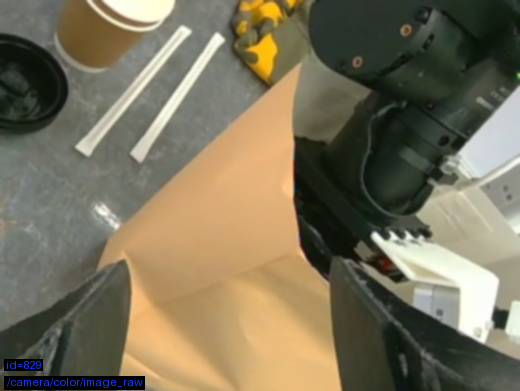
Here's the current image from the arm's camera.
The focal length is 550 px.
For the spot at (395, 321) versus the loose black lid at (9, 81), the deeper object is the loose black lid at (9, 81).
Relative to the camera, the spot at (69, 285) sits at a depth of 44.1 cm.
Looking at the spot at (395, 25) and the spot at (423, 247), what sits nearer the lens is the spot at (395, 25).
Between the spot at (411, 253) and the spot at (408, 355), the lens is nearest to the spot at (408, 355).
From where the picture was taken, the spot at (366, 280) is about 12.9 cm away.
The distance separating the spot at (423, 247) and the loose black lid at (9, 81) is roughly 36.7 cm.
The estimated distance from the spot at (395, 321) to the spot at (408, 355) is 1.4 cm.
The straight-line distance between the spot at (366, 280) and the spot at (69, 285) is 36.5 cm.
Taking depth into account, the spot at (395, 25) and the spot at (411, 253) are 11.7 cm apart.
